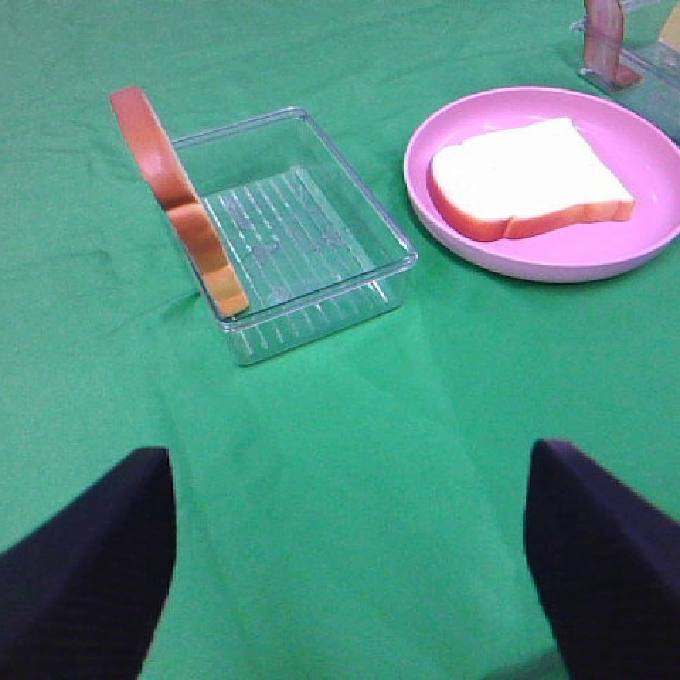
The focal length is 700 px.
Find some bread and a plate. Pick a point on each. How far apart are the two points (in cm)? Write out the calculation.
Bread: at (530, 180), depth: about 52.0 cm
Plate: at (648, 162), depth: about 54.6 cm
Gap across the image: about 9.9 cm
Depth gap = 54.6 - 52.0 = 2.6 cm
Straight-line distance = sqrt(gap across the image^2 + depth gap^2) = sqrt(9.9^2 + 2.6^2) = 10.2 cm
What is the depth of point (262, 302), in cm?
47.7
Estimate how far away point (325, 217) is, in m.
0.532
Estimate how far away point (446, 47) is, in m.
0.698
